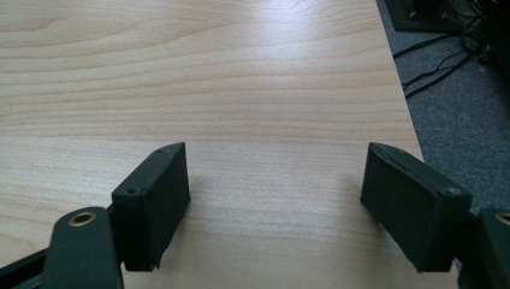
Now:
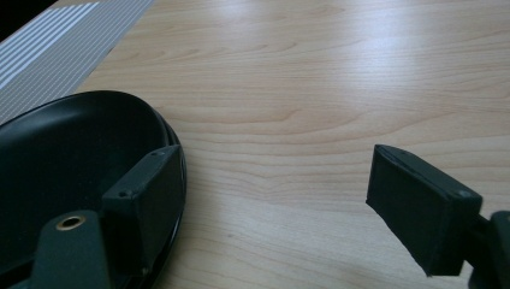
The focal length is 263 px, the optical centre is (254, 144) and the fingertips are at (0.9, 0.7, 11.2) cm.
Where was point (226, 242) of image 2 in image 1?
out of view
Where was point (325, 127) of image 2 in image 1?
[88, 37]
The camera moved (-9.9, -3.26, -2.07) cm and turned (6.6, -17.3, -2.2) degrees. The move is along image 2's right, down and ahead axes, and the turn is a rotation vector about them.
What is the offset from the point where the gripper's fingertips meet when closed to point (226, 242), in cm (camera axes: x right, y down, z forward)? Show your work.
Match in image 1: out of view, so can't triangulate
Estimated depth ~ 16.5 cm
Right of the camera = (x - centre x) * depth / focal length = (226 - 254) * 16.5 / 263 = -1.8 cm
Down from the camera = (y - centre y) * depth / focal length = (242 - 144) * 16.5 / 263 = 6.1 cm
Offset = (right, down, depth) - fingertips = (-1.8, 6.1, 16.5) - (0.9, 0.7, 11.2) = (-2.7, 5.4, 5.3) cm
Would closing now pinch that exact spot? no
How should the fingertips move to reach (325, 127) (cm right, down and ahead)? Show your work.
Match in image 1: (88, 37)
Lens distortion: small
Corrected for the turn = (88, 37) rotated by (-6.6, 17.3, 2.2) degrees = (190, 78)
Disparity in x = 190 - 325 = -135 px
Pixels from centre = 190 - 254 = -64 px
Depth = (focal length * move right - pixels from centre * move ahead) / disparity = (263 * (-9.9) - (-64) * (-2.07)) / (-135) = (-2603.7 - 132.48) / (-135) = -2736.18 / (-135) = 20.3 cm
Right of the camera = (x - centre x) * depth / focal length = (325 - 254) * 20.3 / 263 = 5.5 cm
Down from the camera = (y - centre y) * depth / focal length = (127 - 144) * 20.3 / 263 = -1.3 cm
Offset = (right, down, depth) - fingertips = (5.5, -1.3, 20.3) - (0.9, 0.7, 11.2) = (4.6, -2.0, 9.1) cm
Would closing now pinch that exact spot? no
